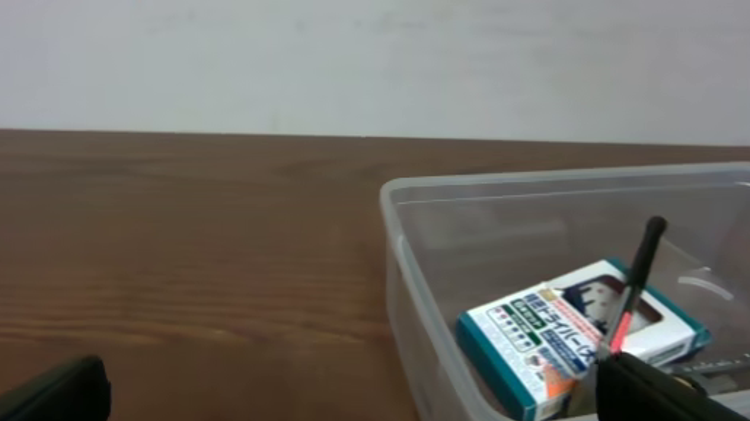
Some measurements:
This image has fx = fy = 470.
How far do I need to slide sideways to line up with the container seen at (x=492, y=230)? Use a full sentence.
The left-right offset of the container seen at (x=492, y=230) with respect to the end effector is 3.6 inches to the right.
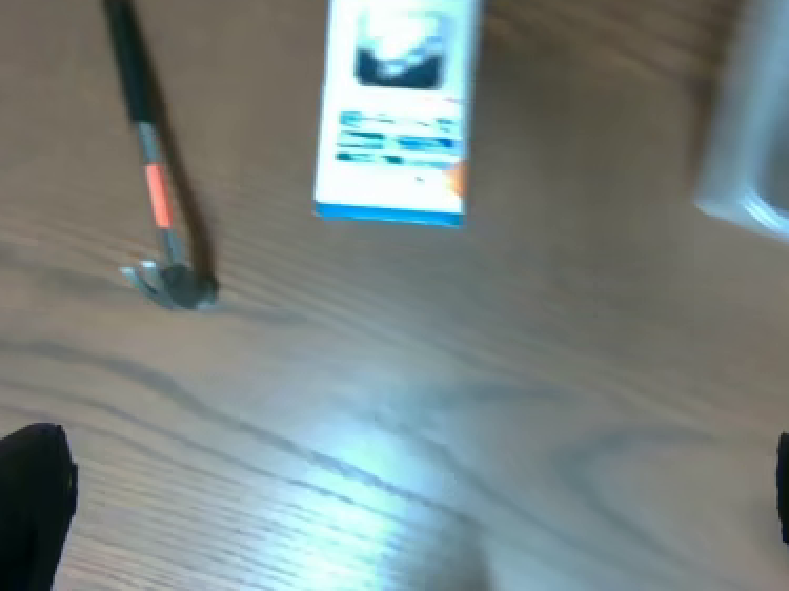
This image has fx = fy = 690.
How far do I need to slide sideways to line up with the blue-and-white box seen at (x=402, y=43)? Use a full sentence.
The left-right offset of the blue-and-white box seen at (x=402, y=43) with respect to the end effector is 0.9 inches to the left.
